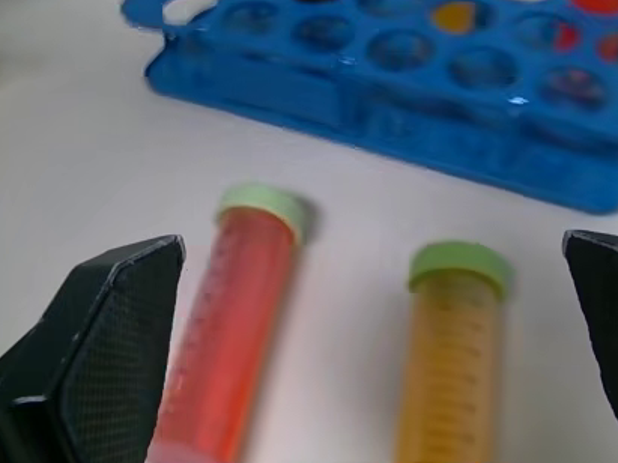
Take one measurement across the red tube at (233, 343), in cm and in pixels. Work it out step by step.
True size: about 2.9 cm
Edges: (185, 329), (265, 353)
Apparent size = sqrt((265 - 185)^2 + (353 - 329)^2) = 84 px
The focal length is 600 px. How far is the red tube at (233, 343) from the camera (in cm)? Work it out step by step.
Distance = focal length * true size / apparent size = 600 * 2.9 / 84 = 20.7 cm
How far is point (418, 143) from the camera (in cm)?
26.3
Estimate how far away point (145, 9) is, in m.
0.276
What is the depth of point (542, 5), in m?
0.254
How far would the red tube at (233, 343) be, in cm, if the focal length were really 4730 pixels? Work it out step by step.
Distance = focal length * true size / apparent size = 4730 * 2.9 / 84 = 163.3 cm
